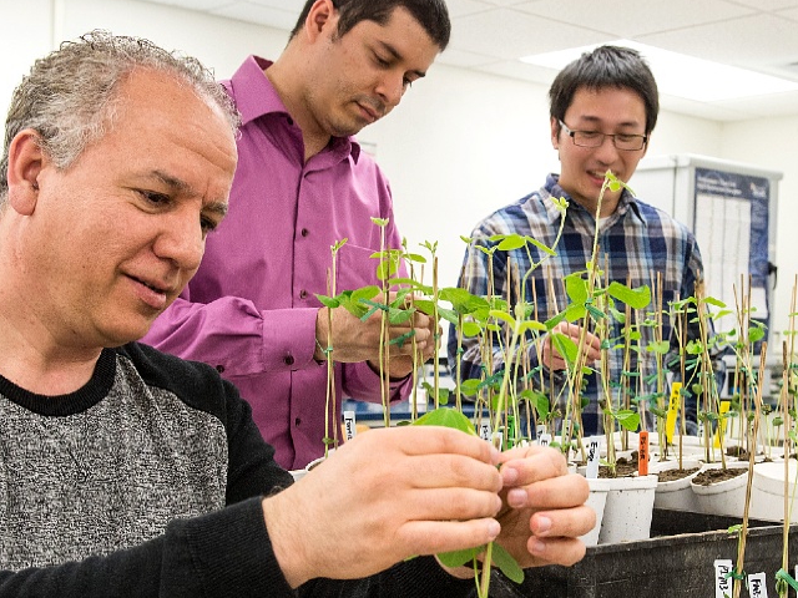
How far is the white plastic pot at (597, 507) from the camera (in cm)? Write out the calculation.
Endpoints: (598, 478), (593, 546)
Physical size ≈ 7.5 cm
Size in the image = √((598 − 593)² + (546 − 478)²) = 68 px
Focal length ≈ 1110 px
Distance = focal length × physical size / size in the image = 1110 × 7.5 / 68 = 122.4 cm
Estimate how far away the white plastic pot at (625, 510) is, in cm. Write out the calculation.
Endpoints: (627, 477), (627, 542)
Physical size ≈ 7.4 cm
Size in the image = 542 − 477 = 65 px
Distance = focal length × physical size / size in the image = 1110 × 7.4 / 65 = 126.4 cm
